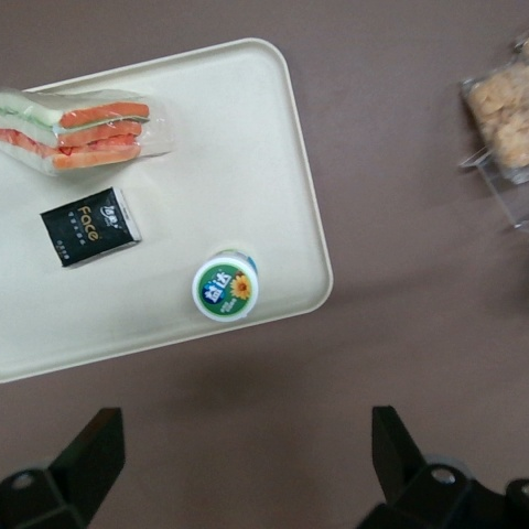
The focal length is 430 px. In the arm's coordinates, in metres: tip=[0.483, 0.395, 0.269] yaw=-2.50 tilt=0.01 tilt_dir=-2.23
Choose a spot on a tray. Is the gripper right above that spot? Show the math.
Tray: at (229, 143)
Going straight down, the gripper lands at: (267, 283)
Offset right in the picture ≈ -0.032 m
Offset up in the picture ≈ 0.139 m
Picture right, in the arm's axes = (cos(yaw), sin(yaw)) = (cos(-2.50), sin(-2.50)) = (-0.801, -0.598)
Picture up, in the arm's axes = (-sin(yaw), cos(yaw)) = (0.598, -0.801)
Move = offset right * picture right + offset up * picture up = -0.032 * (-0.801, -0.598) + 0.139 * (0.598, -0.801) = (0.109, -0.092) m
Target = tip + move = (0.483, 0.395) + (0.109, -0.092) = (0.592, 0.303) m
Length of the move = sqrt(0.109^2 + (-0.092)^2) = 0.143 m
Lined up (within 0.02 m)? 0.143 >= 0.02, so no
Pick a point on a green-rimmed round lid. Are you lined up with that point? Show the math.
Green-rimmed round lid: at (225, 285)
Going straight down, the gripper lands at: (267, 283)
Offset right in the picture ≈ -0.031 m
Offset up in the picture ≈ 0.014 m
Picture right, in the arm's axes = (cos(yaw), sin(yaw)) = (cos(-2.50), sin(-2.50)) = (-0.801, -0.598)
Picture up, in the arm's axes = (-sin(yaw), cos(yaw)) = (0.598, -0.801)
Move = offset right * picture right + offset up * picture up = -0.031 * (-0.801, -0.598) + 0.014 * (0.598, -0.801) = (0.033, 0.007) m
Target = tip + move = (0.483, 0.395) + (0.033, 0.007) = (0.516, 0.402) m
Length of the move = sqrt(0.033^2 + 0.007^2) = 0.034 m
Lined up (within 0.02 m)? 0.034 >= 0.02, so no
